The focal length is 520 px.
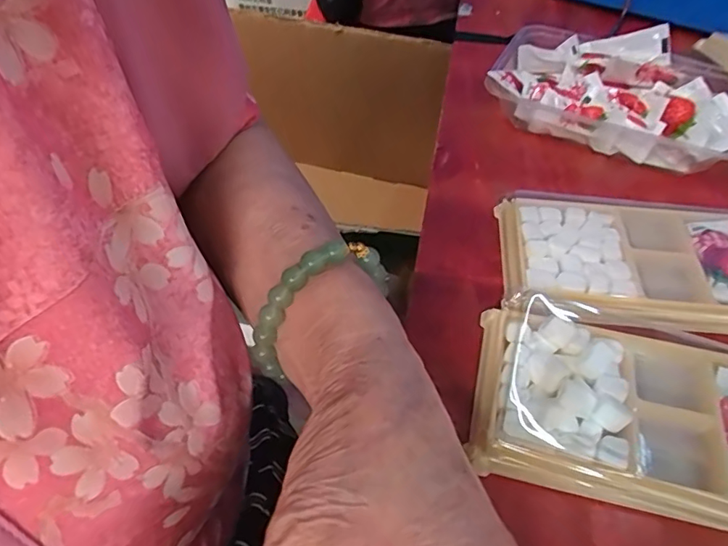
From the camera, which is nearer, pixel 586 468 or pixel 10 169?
pixel 10 169

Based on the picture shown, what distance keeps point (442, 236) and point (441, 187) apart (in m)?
0.044

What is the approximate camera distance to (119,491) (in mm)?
183

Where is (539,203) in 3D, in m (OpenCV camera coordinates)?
(0.100, -0.039, 0.293)

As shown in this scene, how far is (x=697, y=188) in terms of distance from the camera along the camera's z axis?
32.6 cm

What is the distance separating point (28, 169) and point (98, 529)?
4.91 inches

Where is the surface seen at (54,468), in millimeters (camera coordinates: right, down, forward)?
(-101, 64, 169)

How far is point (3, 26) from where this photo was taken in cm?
14.5

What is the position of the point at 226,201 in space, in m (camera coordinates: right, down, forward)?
(-0.065, -0.034, 0.247)

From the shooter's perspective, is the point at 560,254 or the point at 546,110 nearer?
the point at 560,254

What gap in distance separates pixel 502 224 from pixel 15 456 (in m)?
0.244

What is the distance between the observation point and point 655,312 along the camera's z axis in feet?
0.804

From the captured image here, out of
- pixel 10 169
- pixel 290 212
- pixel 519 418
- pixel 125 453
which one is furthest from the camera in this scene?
pixel 290 212

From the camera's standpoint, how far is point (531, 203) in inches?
11.55

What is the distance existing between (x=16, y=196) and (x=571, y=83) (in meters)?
0.351

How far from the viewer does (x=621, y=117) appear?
0.332 meters

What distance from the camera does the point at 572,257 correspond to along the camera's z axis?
264mm

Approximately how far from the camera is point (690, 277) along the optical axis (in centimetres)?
26.3

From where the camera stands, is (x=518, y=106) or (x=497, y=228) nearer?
(x=497, y=228)

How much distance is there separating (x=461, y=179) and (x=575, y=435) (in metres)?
0.174

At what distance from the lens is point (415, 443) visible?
14.0 cm

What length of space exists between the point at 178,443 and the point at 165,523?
0.032 meters

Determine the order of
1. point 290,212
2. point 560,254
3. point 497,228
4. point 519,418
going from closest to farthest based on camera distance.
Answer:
1. point 519,418
2. point 290,212
3. point 560,254
4. point 497,228
